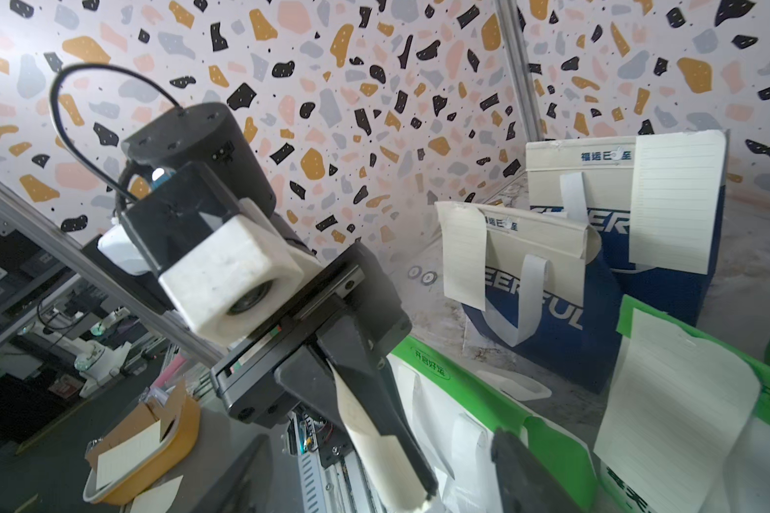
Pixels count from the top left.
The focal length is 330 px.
Please report the left/right offset of the receipt strip at (358,434) from the gripper.
0.5 inches left
Would you say the blue-and-white bags at (583,347) is less than 8 inches from the gripper's fingertips? Return a boolean.
false
How deep is the receipt strip at (358,434) relative to the fingertips, in the gripper's pointing direction?
1.1 inches
